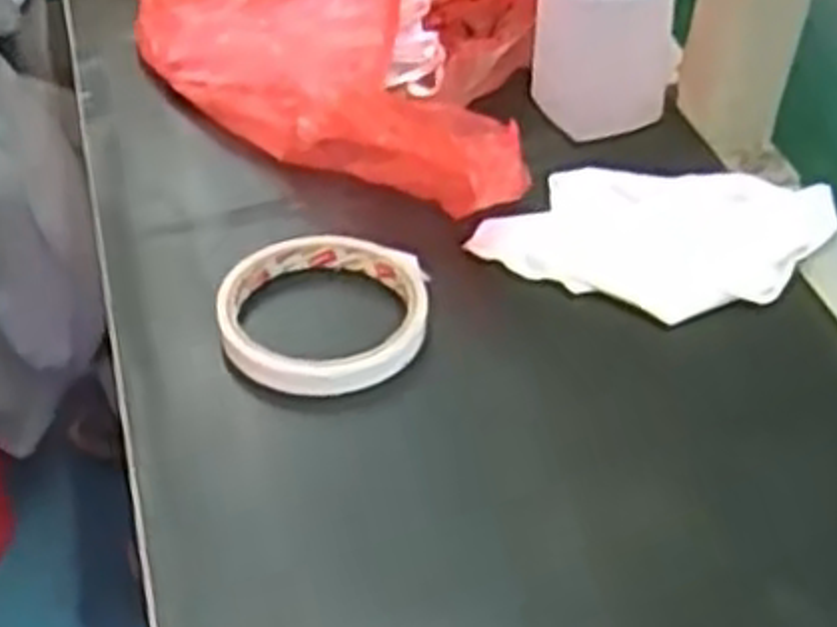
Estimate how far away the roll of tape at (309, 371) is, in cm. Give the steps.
Endpoints: (216, 316), (429, 316)
True size ≈ 9.2 cm
Size in the image = 429 − 216 = 213 px
Focal length ≈ 1300 px
Distance = focal length × true size / size in the image = 1300 × 9.2 / 213 = 56.2 cm
